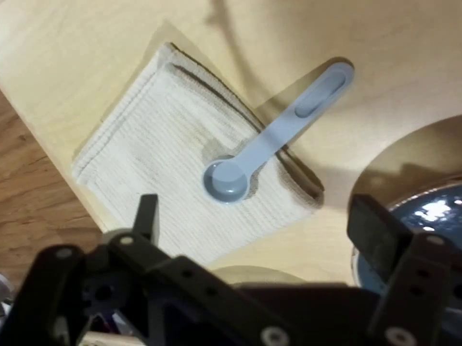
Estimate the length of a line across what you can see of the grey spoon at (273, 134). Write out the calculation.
Actual span: about 14.9 cm
Edges: (211, 197), (346, 62)
Apparent span = sqrt((346 - 211)^2 + (197 - 62)^2) = 191 px
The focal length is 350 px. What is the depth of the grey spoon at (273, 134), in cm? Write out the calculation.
Depth = focal length * actual span / apparent span = 350 * 14.9 / 191 = 27.3 cm
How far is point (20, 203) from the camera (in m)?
2.264
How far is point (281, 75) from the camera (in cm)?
26.4
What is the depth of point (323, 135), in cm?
27.5
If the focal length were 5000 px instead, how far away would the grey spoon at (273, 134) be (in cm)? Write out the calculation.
Depth = focal length * actual span / apparent span = 5000 * 14.9 / 191 = 390.1 cm
